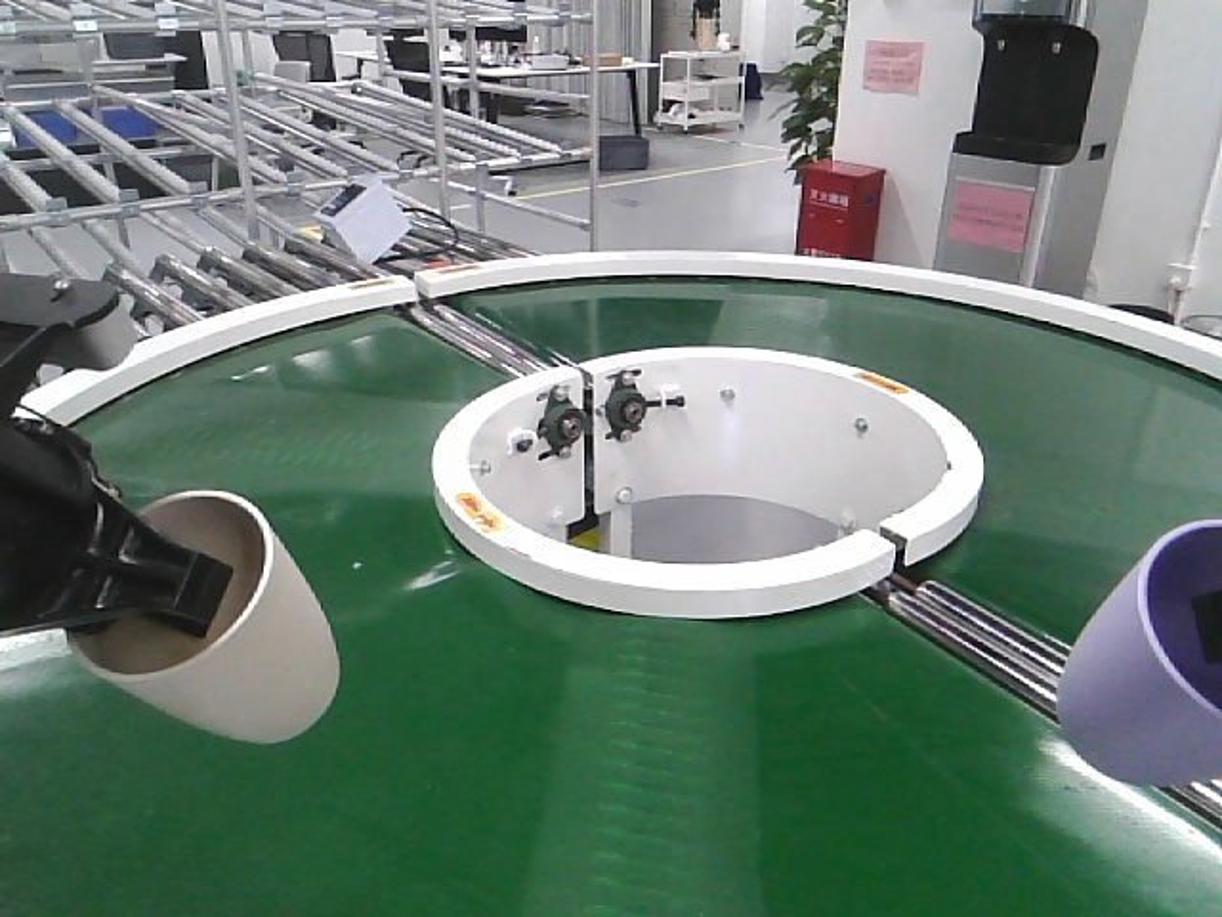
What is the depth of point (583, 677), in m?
0.790
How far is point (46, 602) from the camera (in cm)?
31.4
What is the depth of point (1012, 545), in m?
0.993
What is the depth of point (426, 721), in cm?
74.6
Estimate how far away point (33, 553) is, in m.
0.306
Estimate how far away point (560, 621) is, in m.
0.860
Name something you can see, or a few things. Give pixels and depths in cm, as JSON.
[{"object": "grey water dispenser", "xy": [1028, 205], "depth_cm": 332.0}]
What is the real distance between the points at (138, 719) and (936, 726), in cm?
63.3
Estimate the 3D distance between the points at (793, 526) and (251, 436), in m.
1.561
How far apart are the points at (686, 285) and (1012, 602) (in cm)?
108.6
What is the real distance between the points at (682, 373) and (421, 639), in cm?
65.5
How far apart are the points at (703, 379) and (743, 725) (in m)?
0.703
